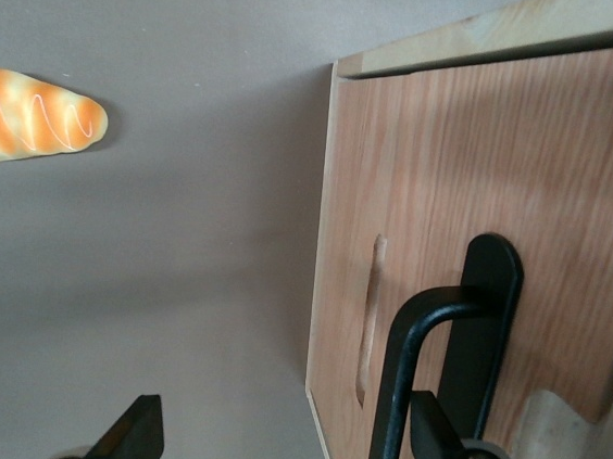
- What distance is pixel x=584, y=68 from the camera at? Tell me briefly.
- 11.2 centimeters or so.
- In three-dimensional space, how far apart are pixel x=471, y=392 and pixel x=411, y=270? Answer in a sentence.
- That's roughly 7.3 centimeters.
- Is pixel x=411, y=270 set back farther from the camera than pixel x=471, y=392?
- Yes
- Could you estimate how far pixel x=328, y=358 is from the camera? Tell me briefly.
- Maybe 37.3 centimeters.
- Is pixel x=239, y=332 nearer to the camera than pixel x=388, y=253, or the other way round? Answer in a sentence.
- Pixel x=388, y=253 is closer.
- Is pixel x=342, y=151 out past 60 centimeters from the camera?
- No
